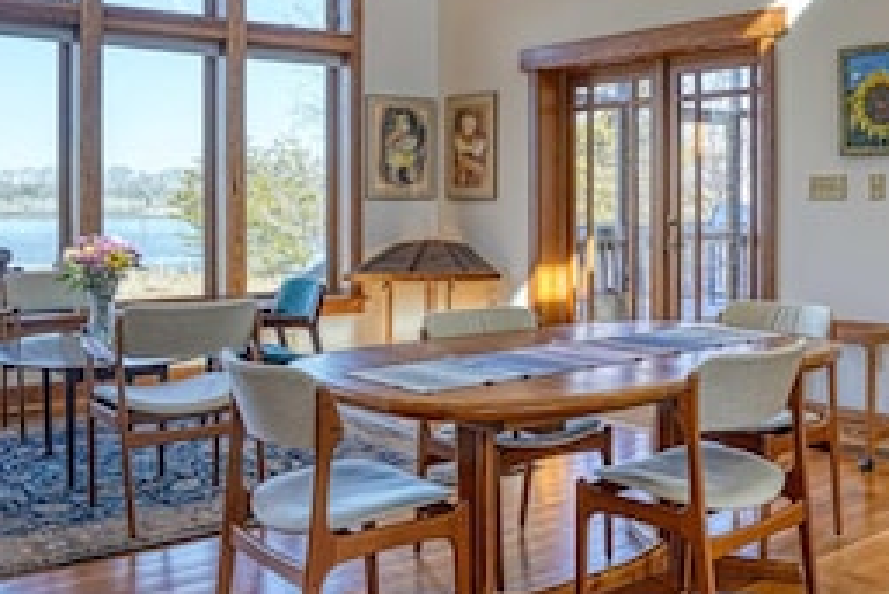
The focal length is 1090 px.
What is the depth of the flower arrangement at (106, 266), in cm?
457.0
